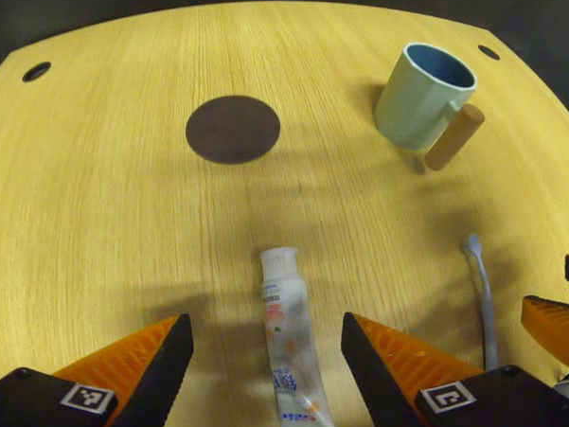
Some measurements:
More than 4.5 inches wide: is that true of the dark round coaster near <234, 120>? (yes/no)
No
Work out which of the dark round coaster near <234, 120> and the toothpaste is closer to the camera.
The toothpaste
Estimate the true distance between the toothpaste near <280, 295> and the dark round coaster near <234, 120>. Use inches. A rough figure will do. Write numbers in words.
Seven inches
